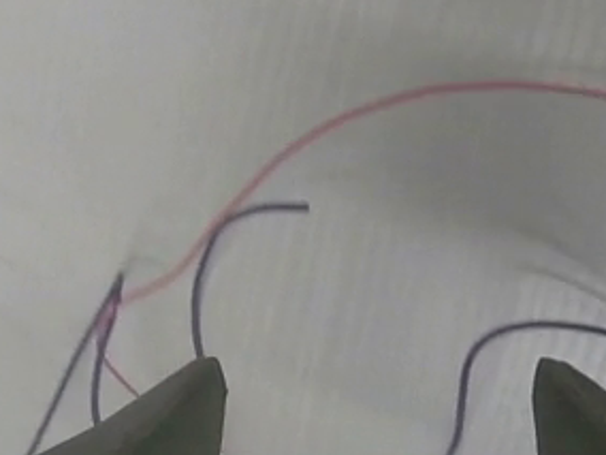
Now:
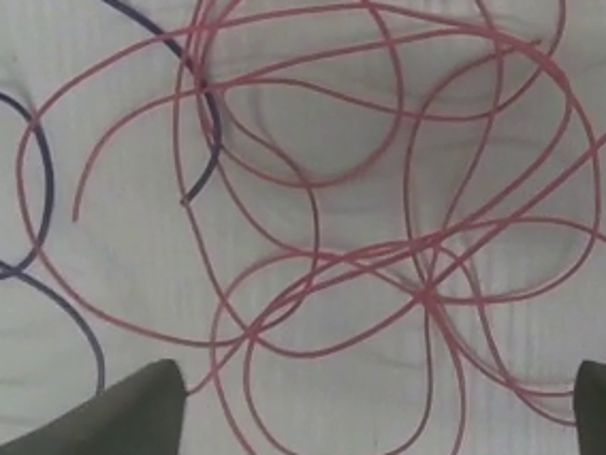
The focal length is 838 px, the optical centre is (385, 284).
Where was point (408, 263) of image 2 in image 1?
out of view
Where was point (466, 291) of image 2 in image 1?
out of view
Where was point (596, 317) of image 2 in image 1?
out of view
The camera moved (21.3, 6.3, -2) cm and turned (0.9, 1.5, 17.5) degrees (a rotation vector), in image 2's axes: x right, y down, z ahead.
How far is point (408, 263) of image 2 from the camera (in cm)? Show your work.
In image 1: out of view, so can't triangulate
Depth ~ 22.0 cm
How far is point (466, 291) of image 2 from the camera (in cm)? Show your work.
In image 1: out of view, so can't triangulate
Depth ~ 22.0 cm
